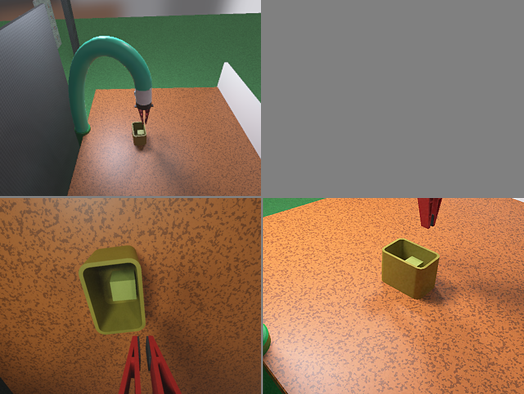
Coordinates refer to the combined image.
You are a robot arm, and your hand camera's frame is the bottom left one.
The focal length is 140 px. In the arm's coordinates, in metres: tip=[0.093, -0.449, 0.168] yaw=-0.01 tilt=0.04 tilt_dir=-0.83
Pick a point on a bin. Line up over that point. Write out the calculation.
Bin: at (101, 293)
Where the gripper would land: (136, 298)
Offset right in the picture ≈ -0.055 m
Offset up in the picture ≈ -0.005 m (measured parallel to the ground, though from here the point appears above the landing spot)
Picture right, in the arm's axes = (cos(yaw), sin(yaw)) = (cos(-0.01), sin(-0.01)) = (1.000, -0.010)
Picture up, in the arm's axes = (-sin(yaw), cos(yaw)) = (0.010, 1.000)
Move = offset right * picture right + offset up * picture up = -0.055 * (1.000, -0.010) + (-0.005) * (0.010, 1.000) = (-0.055, -0.004) m
Target = tip + move = (0.093, -0.449) + (-0.055, -0.004) = (0.038, -0.453) m
Distance to move = sqrt((-0.055)^2 + (-0.004)^2) = 0.055 m
Lined up already (within 0.02 m)? 0.055 >= 0.02, so no
